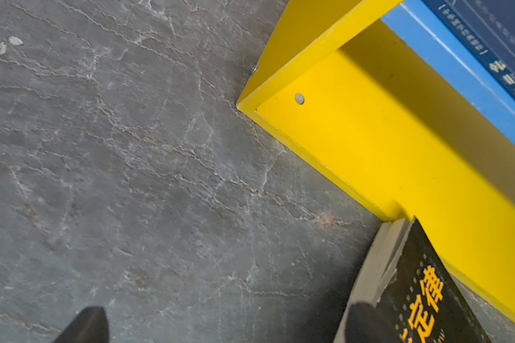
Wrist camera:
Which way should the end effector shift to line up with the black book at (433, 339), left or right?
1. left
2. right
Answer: 2.
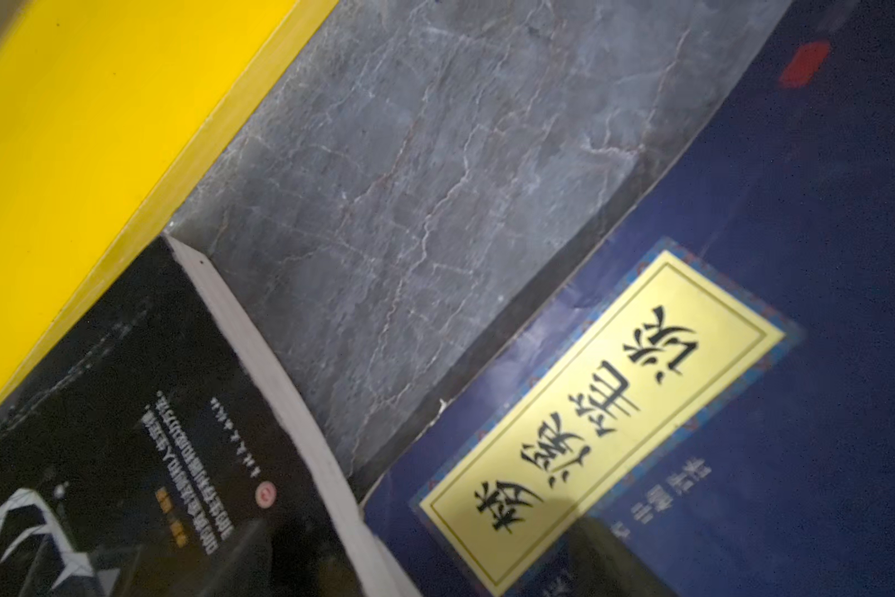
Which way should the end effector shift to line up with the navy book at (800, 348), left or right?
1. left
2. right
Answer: 2.
